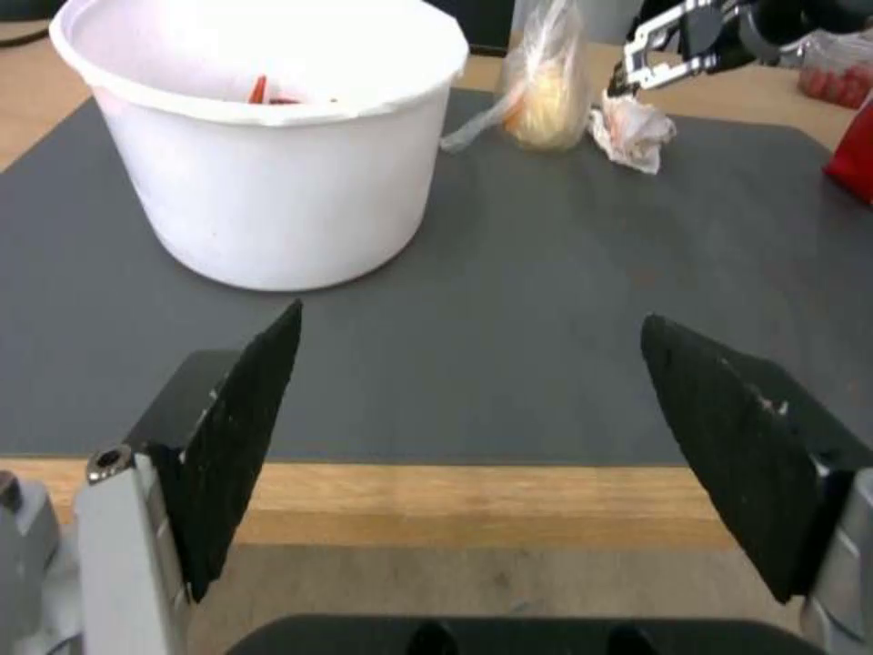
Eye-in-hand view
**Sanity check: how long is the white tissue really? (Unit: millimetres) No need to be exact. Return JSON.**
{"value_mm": 69}

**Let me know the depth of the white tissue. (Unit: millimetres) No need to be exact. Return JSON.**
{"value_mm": 402}

